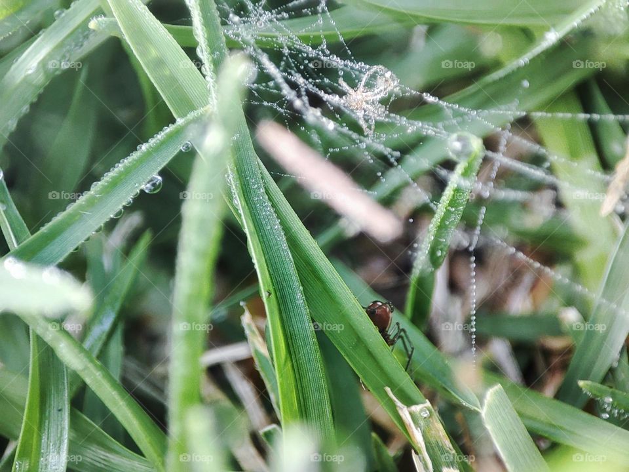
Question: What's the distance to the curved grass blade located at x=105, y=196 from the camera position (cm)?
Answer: 6.3

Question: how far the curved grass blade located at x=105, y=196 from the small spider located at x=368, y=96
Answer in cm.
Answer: 3.8

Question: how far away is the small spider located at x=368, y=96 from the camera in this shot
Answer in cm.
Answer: 8.7

